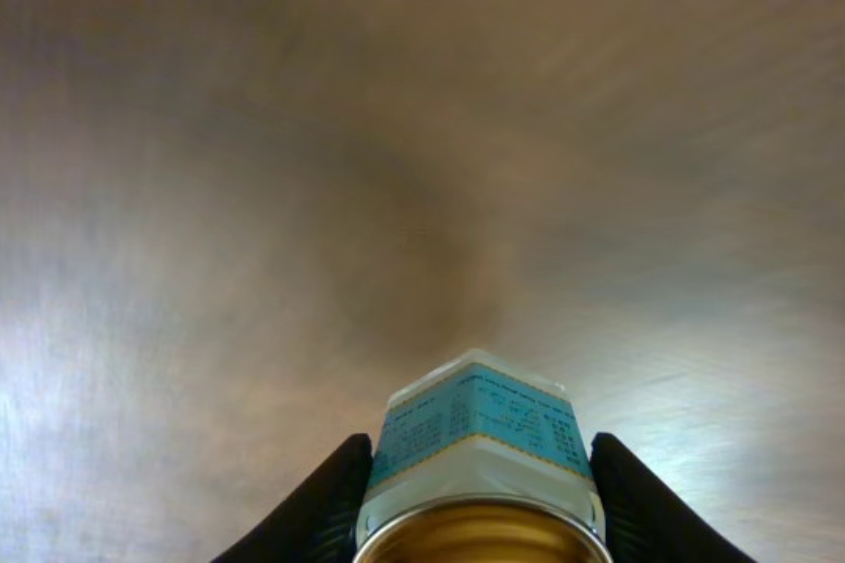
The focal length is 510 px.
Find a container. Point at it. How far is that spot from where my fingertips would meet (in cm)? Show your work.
Where the fingertips would meet: at (483, 462), depth ≈ 9.5 cm
Container: at (481, 484), depth ≈ 7.2 cm
Forward = object depth - fingertip depth = 7.2 - 9.5 = -2.3 cm
Right of the fingertips ≈ 0.0 cm
Down from the fingertips ≈ -0.5 cm
Distance = sqrt(forward^2 + right^2 + down^2) = sqrt((-2.3)^2 + 0.0^2 + (-0.5)^2) = 2.4 cm
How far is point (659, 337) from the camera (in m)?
0.142
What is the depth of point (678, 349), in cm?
14.4
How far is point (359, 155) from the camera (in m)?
0.119
